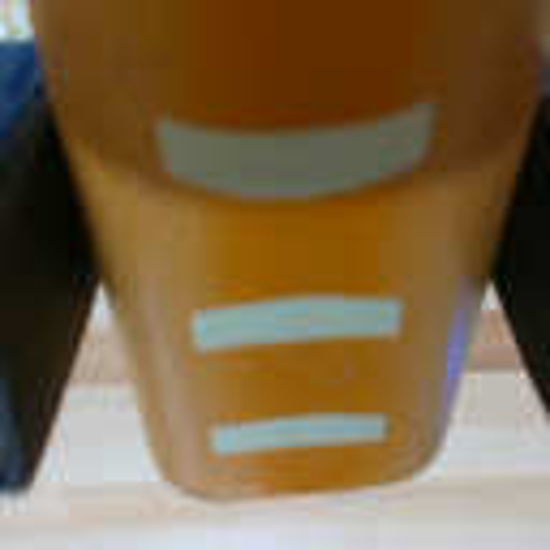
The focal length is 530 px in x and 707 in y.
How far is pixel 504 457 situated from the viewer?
1.037 feet

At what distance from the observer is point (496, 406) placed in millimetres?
294

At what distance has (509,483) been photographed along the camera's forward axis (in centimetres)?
32.8

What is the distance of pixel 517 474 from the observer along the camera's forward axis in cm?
32.3

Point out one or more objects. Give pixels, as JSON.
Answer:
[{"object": "toast", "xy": [290, 238]}]

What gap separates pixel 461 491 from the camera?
336 millimetres
